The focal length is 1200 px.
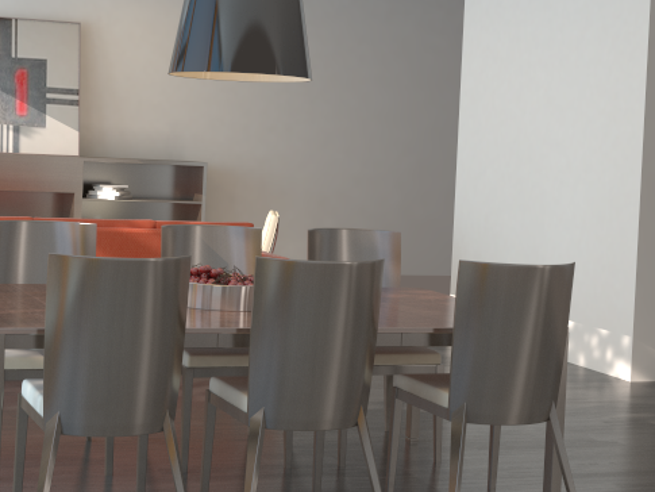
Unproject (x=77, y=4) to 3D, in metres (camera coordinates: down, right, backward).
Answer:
(-2.42, -2.50, -11.73)

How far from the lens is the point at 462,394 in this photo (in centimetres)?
438

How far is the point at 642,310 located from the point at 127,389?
462cm

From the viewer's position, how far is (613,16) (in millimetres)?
7814

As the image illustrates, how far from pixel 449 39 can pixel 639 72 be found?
599 cm

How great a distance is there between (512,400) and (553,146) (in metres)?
4.32

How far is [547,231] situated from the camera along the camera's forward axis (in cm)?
848

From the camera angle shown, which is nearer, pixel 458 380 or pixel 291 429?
pixel 291 429

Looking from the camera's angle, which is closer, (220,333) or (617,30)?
(220,333)

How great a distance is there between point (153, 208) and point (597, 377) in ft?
18.6

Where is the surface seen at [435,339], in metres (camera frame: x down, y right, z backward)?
(0.34, 0.39, -4.44)

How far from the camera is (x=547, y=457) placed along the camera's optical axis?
4.69m

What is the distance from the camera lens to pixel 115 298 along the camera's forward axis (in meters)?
3.71

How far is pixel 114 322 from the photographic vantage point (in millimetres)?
3730

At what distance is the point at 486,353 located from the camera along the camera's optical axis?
14.2 feet

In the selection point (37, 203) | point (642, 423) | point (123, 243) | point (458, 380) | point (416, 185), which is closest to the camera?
point (458, 380)

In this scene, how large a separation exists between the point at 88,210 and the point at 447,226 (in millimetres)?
4132

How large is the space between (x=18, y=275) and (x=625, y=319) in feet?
13.5

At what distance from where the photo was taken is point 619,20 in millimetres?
7766

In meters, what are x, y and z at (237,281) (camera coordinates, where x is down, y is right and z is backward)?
(0.14, -0.35, -4.62)

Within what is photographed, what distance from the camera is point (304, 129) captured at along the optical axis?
12.8 meters

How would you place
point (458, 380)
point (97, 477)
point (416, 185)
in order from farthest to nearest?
point (416, 185)
point (97, 477)
point (458, 380)

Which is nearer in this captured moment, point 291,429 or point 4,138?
point 291,429
